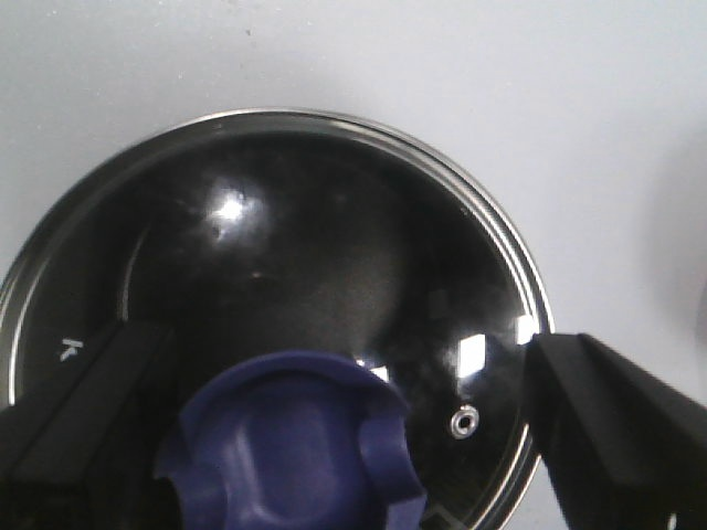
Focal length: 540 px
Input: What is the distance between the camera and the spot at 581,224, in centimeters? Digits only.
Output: 26.8
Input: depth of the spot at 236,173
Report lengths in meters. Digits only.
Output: 0.227
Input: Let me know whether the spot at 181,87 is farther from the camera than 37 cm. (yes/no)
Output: No
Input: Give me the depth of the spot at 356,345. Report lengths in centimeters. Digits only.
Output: 25.2
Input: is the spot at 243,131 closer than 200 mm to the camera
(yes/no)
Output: Yes
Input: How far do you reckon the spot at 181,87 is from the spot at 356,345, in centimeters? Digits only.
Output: 13.6
